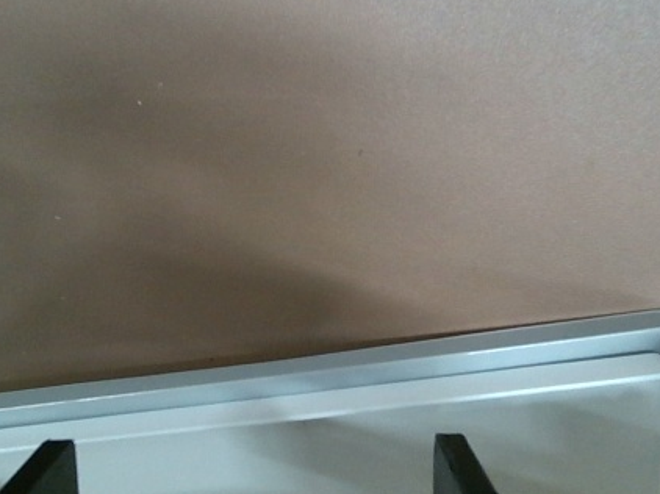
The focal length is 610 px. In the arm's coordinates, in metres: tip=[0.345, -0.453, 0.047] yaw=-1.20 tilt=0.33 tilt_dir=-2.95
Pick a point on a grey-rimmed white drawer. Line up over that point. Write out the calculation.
Grey-rimmed white drawer: pixel (308, 379)
Where the gripper would land: (259, 450)
Error right in the image ~ 0.012 m
Error up in the image ~ -0.007 m, after correcting for the viewing angle (in raw pixels, the point is above the landing spot)
Image right, in the arm's axes = (cos(yaw), sin(yaw)) = (cos(-1.20), sin(-1.20)) = (0.362, -0.932)
Image up, in the arm's axes = (-sin(yaw), cos(yaw)) = (0.932, 0.362)
Move = error right * image right + error up * image up = 0.012 * (0.362, -0.932) + (-0.007) * (0.932, 0.362) = (-0.002, -0.014) m
Target = tip + move = (0.345, -0.453) + (-0.002, -0.014) = (0.343, -0.467) m
Length of the move = sqrt((-0.002)**2 + (-0.014)**2) = 0.014 m
Lined up before the move (within 0.02 m)? 0.014 < 0.02, so yes
